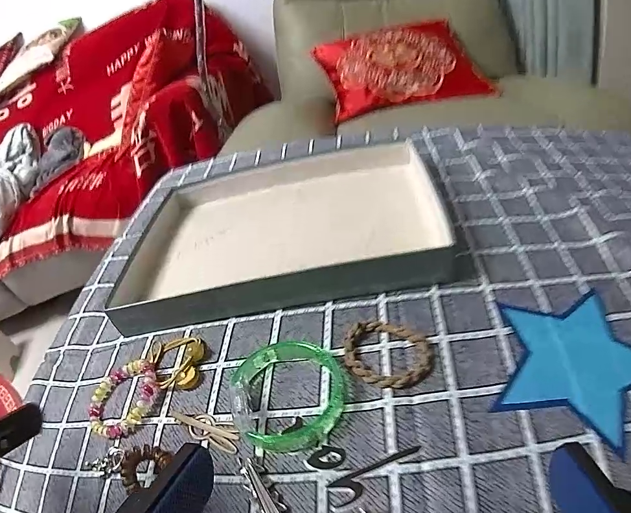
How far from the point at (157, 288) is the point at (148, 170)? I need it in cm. The distance is about 70.2 centimetres.
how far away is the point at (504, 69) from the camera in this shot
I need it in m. It's about 1.127 metres away.
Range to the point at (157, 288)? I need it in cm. The camera is 36.7 centimetres from the point at (157, 288).
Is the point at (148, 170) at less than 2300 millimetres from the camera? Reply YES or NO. YES
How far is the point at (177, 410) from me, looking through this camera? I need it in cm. Roughly 25.2 centimetres.
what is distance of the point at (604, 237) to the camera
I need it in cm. Close to 28.5 centimetres.
